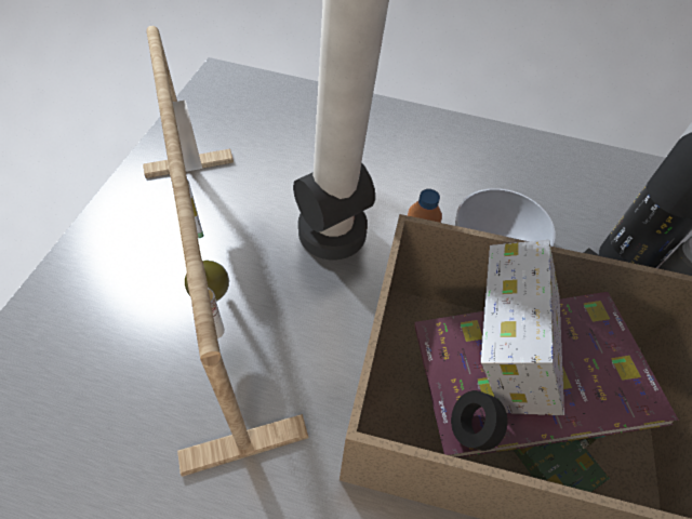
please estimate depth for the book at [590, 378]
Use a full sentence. The book at [590, 378] lies at roughly 0.578 meters from the camera.
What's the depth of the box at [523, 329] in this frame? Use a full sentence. Looking through the camera, the box at [523, 329] is about 0.505 meters away.
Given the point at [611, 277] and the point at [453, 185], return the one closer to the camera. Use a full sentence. Looking at the point at [611, 277] and the point at [453, 185], what sits nearer the lens is the point at [611, 277].
